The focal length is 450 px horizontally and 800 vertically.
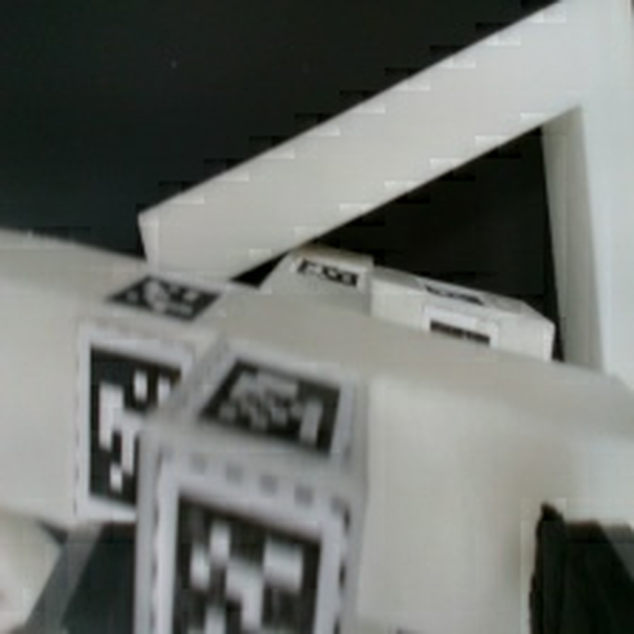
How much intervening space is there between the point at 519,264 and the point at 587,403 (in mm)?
97

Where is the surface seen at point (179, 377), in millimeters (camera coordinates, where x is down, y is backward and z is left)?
(8, -92, 29)

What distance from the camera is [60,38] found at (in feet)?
0.581

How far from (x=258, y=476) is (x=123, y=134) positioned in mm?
148

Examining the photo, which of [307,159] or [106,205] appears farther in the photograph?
[106,205]

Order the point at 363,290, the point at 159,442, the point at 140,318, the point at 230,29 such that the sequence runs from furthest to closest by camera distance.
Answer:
the point at 230,29 > the point at 363,290 > the point at 140,318 > the point at 159,442

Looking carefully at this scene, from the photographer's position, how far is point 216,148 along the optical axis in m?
0.182

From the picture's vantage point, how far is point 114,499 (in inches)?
3.79

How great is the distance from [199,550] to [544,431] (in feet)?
0.223

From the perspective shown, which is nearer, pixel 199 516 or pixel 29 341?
pixel 199 516

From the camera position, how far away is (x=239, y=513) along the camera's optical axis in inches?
2.53

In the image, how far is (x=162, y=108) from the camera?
0.180 m

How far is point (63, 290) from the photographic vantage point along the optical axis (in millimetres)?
96

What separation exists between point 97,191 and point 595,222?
0.191 m

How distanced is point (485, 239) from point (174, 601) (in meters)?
0.157

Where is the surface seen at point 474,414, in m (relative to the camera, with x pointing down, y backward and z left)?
(0.012, -0.091, -0.031)

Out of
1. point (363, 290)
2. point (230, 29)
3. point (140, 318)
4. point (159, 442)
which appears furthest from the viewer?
point (230, 29)

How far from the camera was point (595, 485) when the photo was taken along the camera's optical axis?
0.091 m

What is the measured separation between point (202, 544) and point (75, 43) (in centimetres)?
15.9

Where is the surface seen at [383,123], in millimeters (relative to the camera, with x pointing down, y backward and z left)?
(-36, -153, -21)

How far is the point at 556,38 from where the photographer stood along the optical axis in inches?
5.91

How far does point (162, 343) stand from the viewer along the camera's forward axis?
9.2 cm

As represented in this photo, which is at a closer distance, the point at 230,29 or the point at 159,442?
the point at 159,442
